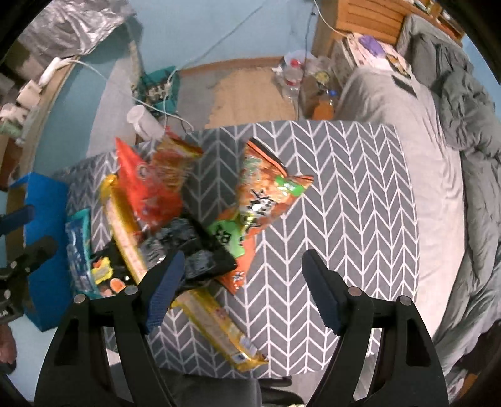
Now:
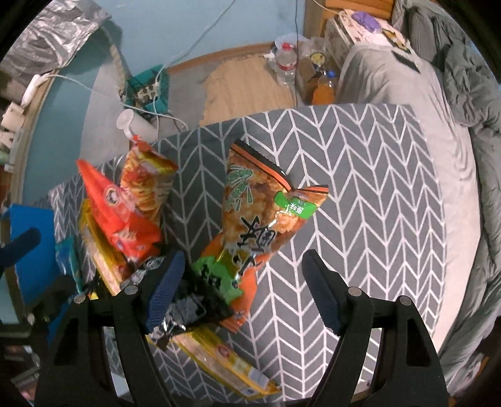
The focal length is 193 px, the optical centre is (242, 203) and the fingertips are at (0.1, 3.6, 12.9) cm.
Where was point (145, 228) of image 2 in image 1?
[170, 198]
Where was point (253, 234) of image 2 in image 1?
[258, 201]
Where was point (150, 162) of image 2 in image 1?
[180, 148]
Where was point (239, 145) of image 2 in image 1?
[252, 141]
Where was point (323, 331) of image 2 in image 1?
[307, 302]
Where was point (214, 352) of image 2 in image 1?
[212, 313]
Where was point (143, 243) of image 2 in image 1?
[167, 209]
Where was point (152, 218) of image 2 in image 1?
[175, 192]
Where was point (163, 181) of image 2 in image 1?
[187, 165]
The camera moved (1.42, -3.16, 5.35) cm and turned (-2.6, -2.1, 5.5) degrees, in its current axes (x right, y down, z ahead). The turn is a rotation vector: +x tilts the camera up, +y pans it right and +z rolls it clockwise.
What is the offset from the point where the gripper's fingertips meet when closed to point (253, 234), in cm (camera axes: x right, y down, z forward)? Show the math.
In image 1: (258, 201)
Lens distortion: small
Without the rotation = (258, 201) rotated by (2.6, 2.1, -5.5) degrees = (264, 190)
Disparity in y = 190 - 234 = -44 px
Pixels from centre = 190 - 203 = -13 px
Depth = (focal length × move down - pixels from centre × move ahead) / disparity = (193 × (-3.16) - (-13) × 5.35) / (-44) = (-609.88 - (-69.55)) / (-44) = -540.33 / (-44) = 12.3 cm
Right of the camera = (x - centre x) × depth / focal length = (253 - 242) × 12.3 / 193 = 0.7 cm
Down from the camera = (y - centre y) × depth / focal length = (234 - 203) × 12.3 / 193 = 2.0 cm
From the fingertips = (right, down, depth) - fingertips = (0.7, 2.0, 12.3) - (0.1, 3.6, 12.9) = (0.6, -1.6, -0.6) cm
Would the fingertips close on that exact spot? maybe
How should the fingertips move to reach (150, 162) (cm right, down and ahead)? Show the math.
In image 1: (180, 148)
Lens distortion: too large to triangulate
Estimated depth ≈ 16.4 cm
Right of the camera ≈ -8.7 cm
Down from the camera ≈ -3.8 cm
From the fingertips = (right, down, depth) - fingertips = (-8.7, -3.8, 16.4) - (0.1, 3.6, 12.9) = (-8.8, -7.4, 3.5) cm
Would the fingertips close on that exact spot? no
